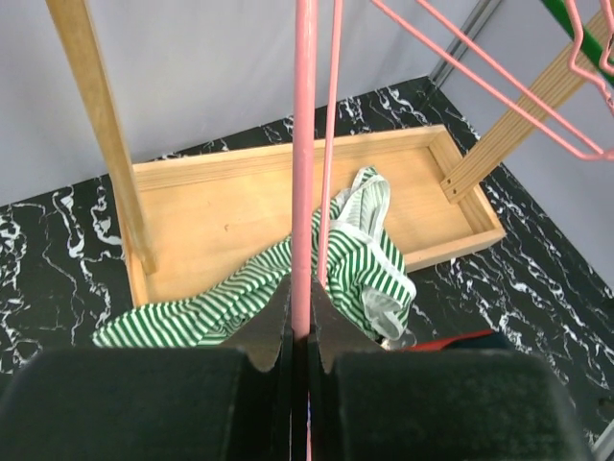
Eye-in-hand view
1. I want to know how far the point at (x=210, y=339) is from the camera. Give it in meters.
0.081m
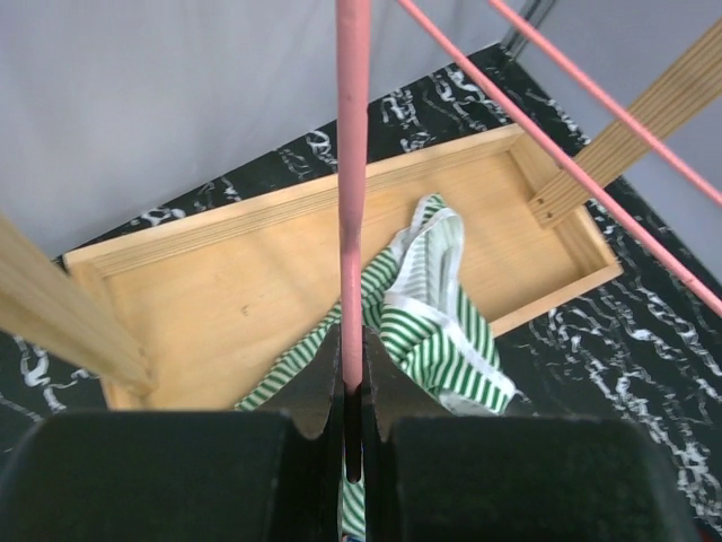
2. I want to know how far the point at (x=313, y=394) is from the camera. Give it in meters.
0.086m
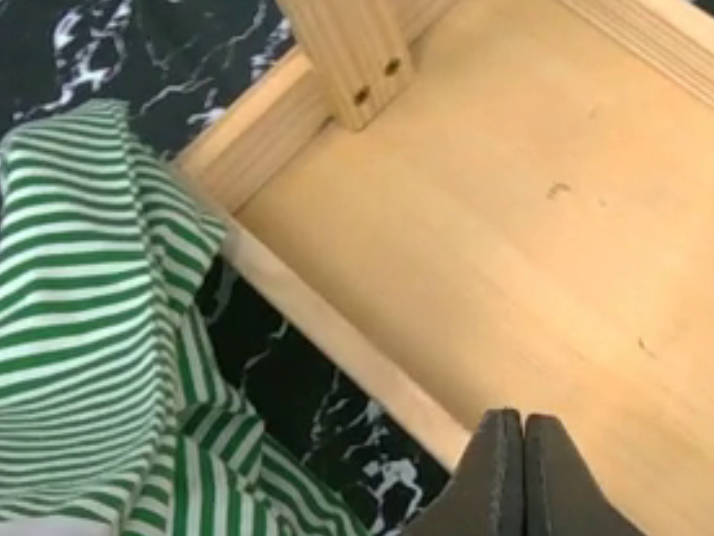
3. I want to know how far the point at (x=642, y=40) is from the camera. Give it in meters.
0.502m
